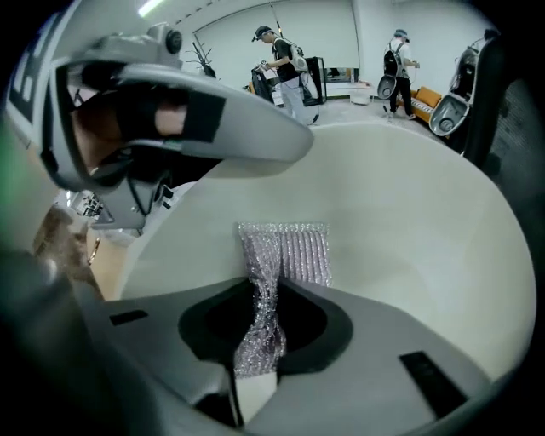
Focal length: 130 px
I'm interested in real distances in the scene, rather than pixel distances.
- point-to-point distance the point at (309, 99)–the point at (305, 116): 0.79 meters.
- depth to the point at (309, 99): 2.33 meters.
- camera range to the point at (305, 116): 2.15 meters.
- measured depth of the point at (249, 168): 0.10 meters.
